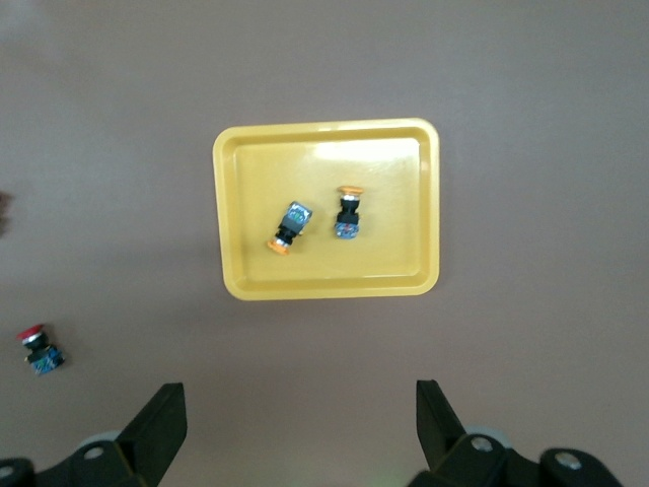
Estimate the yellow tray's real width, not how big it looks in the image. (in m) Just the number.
0.331
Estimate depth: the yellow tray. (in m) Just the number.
0.609
